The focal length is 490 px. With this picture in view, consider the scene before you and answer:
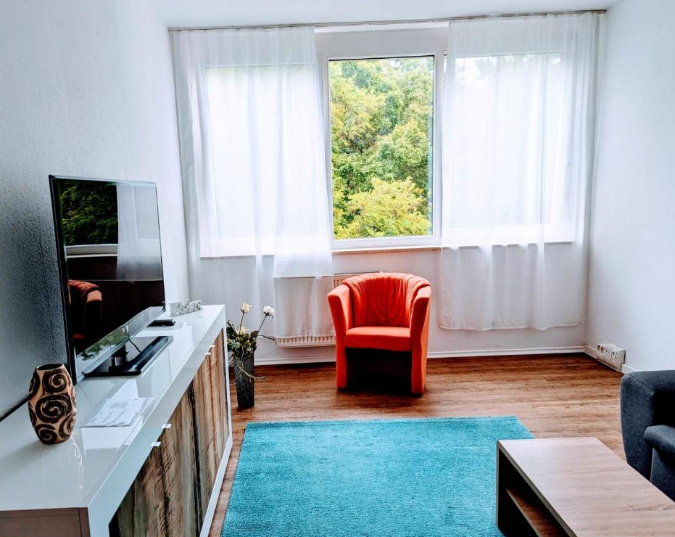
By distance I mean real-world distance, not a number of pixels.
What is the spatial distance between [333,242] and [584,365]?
7.29 feet

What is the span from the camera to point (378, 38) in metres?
3.88

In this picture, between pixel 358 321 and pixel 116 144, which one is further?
pixel 358 321

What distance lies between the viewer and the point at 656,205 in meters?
3.24

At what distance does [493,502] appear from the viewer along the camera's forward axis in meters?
2.18

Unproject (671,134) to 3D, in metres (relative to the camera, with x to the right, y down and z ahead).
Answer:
(2.09, -0.84, 3.09)

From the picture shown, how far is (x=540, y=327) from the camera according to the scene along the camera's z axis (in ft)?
13.2

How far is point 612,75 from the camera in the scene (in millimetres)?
3706

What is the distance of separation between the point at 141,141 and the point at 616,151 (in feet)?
10.9

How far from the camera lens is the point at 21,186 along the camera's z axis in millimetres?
1575

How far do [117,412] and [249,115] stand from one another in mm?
2837

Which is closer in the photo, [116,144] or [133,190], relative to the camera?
[133,190]

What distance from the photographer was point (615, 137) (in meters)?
3.67

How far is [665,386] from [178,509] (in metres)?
1.97

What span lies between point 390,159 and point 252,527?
2948mm

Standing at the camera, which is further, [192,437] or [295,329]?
[295,329]

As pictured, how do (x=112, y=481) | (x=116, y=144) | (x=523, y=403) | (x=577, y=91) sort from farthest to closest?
(x=577, y=91), (x=523, y=403), (x=116, y=144), (x=112, y=481)

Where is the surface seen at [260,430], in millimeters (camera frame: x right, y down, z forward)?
(-457, 963, 2904)

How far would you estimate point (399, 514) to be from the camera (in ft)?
6.98

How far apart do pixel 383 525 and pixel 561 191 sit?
9.72 ft

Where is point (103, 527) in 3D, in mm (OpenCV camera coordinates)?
(-487, 537, 1012)

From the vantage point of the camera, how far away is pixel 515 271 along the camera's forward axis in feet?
13.1

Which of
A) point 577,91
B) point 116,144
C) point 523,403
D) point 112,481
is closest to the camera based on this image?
point 112,481
